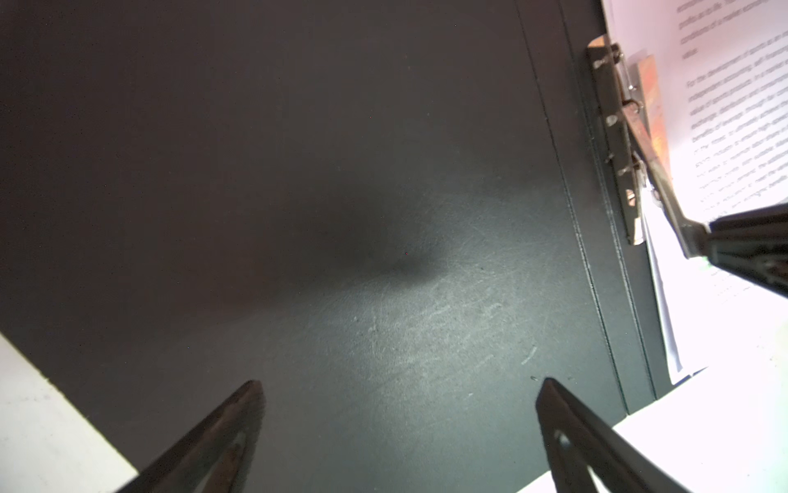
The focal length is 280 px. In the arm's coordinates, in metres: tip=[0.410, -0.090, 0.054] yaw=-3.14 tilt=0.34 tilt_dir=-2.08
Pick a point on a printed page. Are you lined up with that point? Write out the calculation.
Printed page: at (718, 45)
Spot straight below the gripper: (379, 338)
Gap right in the picture ≈ 0.170 m
Gap up in the picture ≈ 0.132 m
Picture right, in the arm's axes = (cos(yaw), sin(yaw)) = (cos(-3.14), sin(-3.14)) = (-1.000, -0.002)
Picture up, in the arm's axes = (-sin(yaw), cos(yaw)) = (0.002, -1.000)
Move = gap right * picture right + gap up * picture up = 0.170 * (-1.000, -0.002) + 0.132 * (0.002, -1.000) = (-0.170, -0.132) m
New position = tip + move = (0.410, -0.090) + (-0.170, -0.132) = (0.240, -0.222) m
Length of the move = sqrt((-0.170)^2 + (-0.132)^2) = 0.215 m
Lined up (within 0.02 m)? 0.215 >= 0.02, so no
